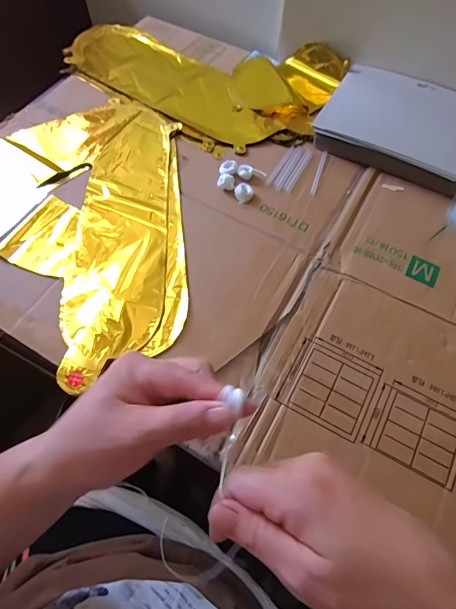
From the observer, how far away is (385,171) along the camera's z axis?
0.53m

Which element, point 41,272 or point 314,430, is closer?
point 314,430

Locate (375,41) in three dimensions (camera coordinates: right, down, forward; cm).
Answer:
(24.2, -43.1, 64.3)

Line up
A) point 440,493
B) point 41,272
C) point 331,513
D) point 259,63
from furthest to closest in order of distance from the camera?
1. point 259,63
2. point 41,272
3. point 440,493
4. point 331,513

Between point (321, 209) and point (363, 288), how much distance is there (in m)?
0.12

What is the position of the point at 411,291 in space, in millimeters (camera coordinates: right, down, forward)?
(204, -14, 438)

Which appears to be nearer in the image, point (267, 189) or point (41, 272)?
point (41, 272)

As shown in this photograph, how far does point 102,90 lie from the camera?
2.019ft

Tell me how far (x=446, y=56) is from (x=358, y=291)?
0.44 meters

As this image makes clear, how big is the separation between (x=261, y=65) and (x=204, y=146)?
199 mm

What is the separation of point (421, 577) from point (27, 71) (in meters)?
1.27

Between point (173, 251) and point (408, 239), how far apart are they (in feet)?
0.93

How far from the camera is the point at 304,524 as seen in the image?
190 mm

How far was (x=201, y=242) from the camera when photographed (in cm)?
46.4

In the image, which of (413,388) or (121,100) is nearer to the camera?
(413,388)

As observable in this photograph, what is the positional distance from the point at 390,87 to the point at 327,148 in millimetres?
142

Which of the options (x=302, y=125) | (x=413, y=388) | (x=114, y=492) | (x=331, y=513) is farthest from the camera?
(x=302, y=125)

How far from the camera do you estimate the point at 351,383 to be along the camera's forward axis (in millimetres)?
390

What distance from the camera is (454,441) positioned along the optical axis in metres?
0.36

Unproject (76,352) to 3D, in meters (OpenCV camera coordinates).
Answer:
(-0.150, 0.048, 0.389)

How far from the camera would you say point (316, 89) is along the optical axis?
2.140 feet

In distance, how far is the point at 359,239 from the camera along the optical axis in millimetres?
471

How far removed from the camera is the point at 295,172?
1.719 ft
